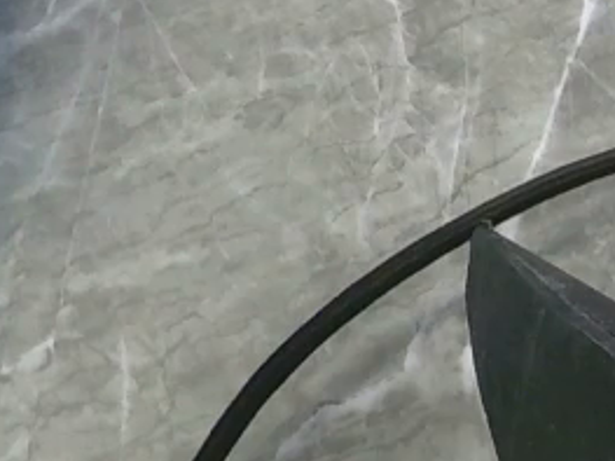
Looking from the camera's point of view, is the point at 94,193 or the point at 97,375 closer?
the point at 97,375

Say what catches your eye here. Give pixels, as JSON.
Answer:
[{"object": "black cable", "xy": [398, 265]}]

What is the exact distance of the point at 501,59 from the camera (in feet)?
1.003

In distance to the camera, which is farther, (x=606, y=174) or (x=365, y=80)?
(x=365, y=80)

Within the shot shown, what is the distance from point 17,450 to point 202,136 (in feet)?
0.363

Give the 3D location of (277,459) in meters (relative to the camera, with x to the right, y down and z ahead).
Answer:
(-0.008, 0.059, 0.244)

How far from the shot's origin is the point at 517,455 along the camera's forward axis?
5.01 inches

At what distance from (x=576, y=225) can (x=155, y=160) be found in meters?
0.129

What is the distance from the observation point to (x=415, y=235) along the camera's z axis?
27.5cm

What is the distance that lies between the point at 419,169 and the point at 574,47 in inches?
2.77

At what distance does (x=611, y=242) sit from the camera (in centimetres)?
27.0

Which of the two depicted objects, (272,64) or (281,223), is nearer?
(281,223)

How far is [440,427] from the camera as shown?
0.808 ft

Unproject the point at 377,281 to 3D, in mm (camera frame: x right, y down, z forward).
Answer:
(19, 14, 266)

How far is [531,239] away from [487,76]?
0.200ft

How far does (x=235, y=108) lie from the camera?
30.1 cm

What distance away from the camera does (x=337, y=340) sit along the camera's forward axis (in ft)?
0.852

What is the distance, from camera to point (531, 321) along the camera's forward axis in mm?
121
